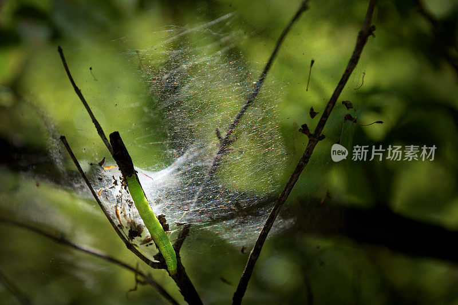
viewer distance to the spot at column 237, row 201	6 inches
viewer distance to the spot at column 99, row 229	7 inches
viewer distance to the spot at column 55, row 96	6 inches
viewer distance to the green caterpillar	5 inches
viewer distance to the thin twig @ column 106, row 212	6 inches
